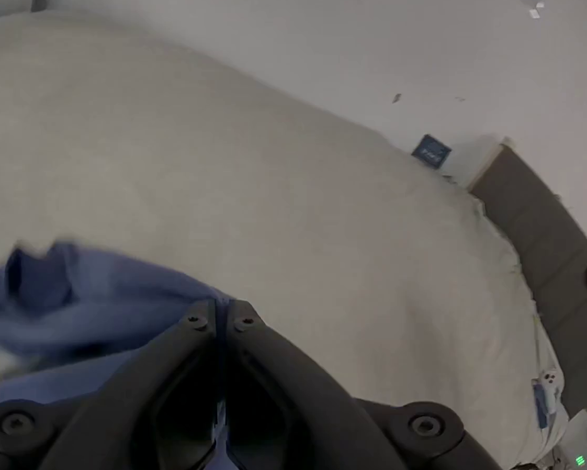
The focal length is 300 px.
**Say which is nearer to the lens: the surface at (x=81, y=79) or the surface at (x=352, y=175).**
surface at (x=81, y=79)

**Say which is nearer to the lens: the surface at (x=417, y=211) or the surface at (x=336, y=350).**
surface at (x=336, y=350)

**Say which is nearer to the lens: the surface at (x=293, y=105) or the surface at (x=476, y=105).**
surface at (x=293, y=105)

